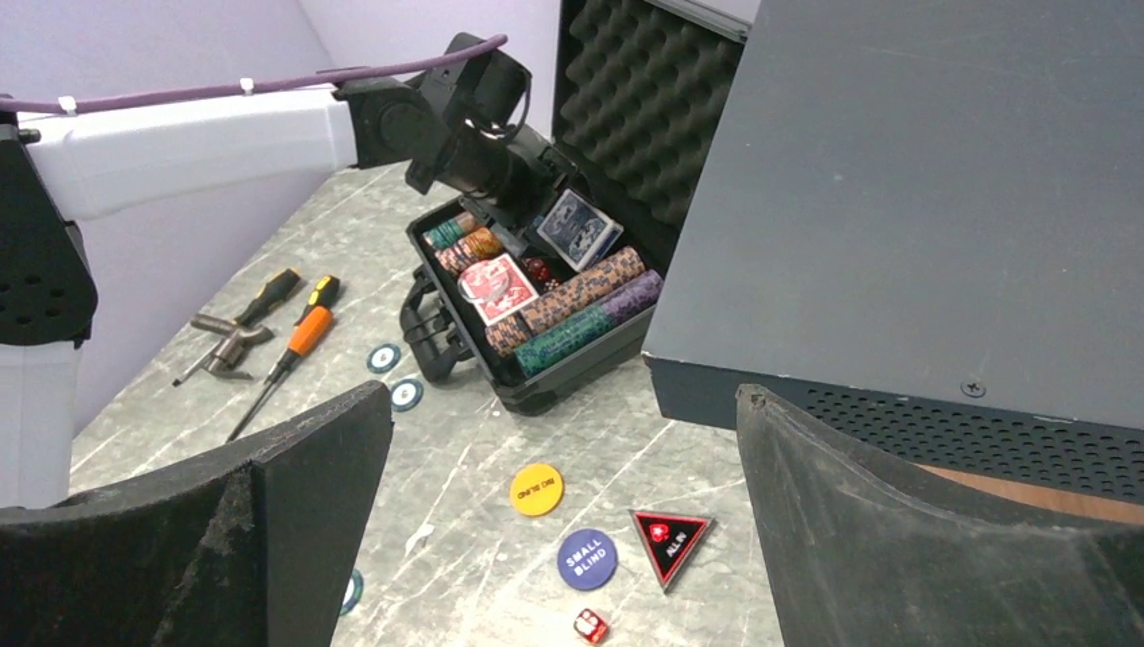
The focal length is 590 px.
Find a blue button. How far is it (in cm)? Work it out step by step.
Pixel: (586, 558)
Edge pixels: (557, 559), (617, 559)
Apparent size = 617 - 557 = 60 px
Actual size ≈ 4.9 cm
Distance = focal length * actual size / apparent size = 590 * 4.9 / 60 = 48.2 cm
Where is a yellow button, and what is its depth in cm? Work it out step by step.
Pixel: (537, 484)
Edge pixels: (510, 489), (563, 489)
Apparent size = 563 - 510 = 53 px
Actual size ≈ 4.8 cm
Distance = focal length * actual size / apparent size = 590 * 4.8 / 53 = 53.4 cm
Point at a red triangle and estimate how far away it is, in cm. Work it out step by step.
Pixel: (669, 533)
Edge pixels: (664, 590), (672, 514)
Apparent size = sqrt((672 - 664)^2 + (590 - 514)^2) = 76 px
Actual size ≈ 5.8 cm
Distance = focal length * actual size / apparent size = 590 * 5.8 / 76 = 45.0 cm
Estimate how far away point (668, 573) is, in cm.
44.5
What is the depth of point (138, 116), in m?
0.35
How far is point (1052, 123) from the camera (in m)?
0.22
